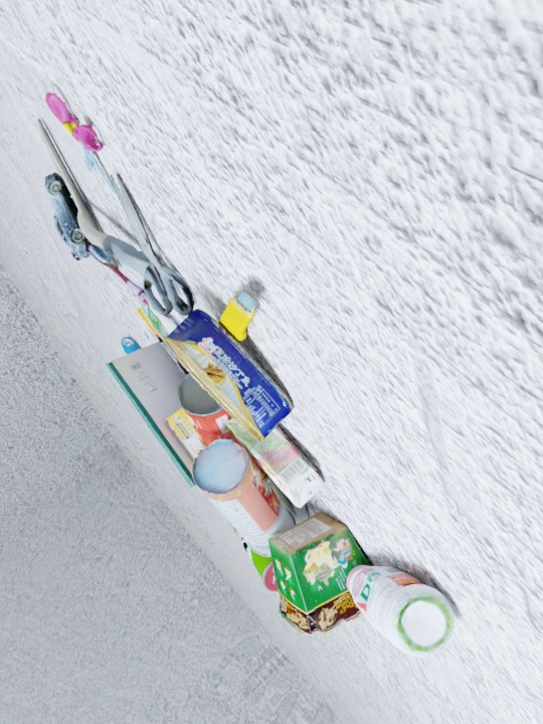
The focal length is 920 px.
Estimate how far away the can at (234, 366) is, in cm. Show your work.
Edges: (179, 323), (278, 423)
Real size parallel to the image plane ~ 14.5 cm
Size in pixels = sqrt((278 - 179)**2 + (423 - 323)**2) = 141 px
Distance from the camera = focal length * real size / size in pixels = 920 * 14.5 / 141 = 94.6 cm
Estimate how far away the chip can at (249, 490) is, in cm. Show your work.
Edges: (205, 447), (276, 533)
Real size parallel to the image plane ~ 13.6 cm
Size in pixels = sqrt((276 - 205)**2 + (533 - 447)**2) = 112 px
Distance from the camera = focal length * real size / size in pixels = 920 * 13.6 / 112 = 111.7 cm
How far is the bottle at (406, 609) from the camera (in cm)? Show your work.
Edges: (357, 566), (445, 642)
Real size parallel to the image plane ~ 12.3 cm
Size in pixels = sqrt((445 - 357)**2 + (642 - 566)**2) = 116 px
Distance from the camera = focal length * real size / size in pixels = 920 * 12.3 / 116 = 97.6 cm
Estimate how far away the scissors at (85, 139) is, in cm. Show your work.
Edges: (48, 92), (113, 191)
Real size parallel to the image plane ~ 12.8 cm
Size in pixels = sqrt((113 - 48)**2 + (191 - 92)**2) = 118 px
Distance from the camera = focal length * real size / size in pixels = 920 * 12.8 / 118 = 99.8 cm
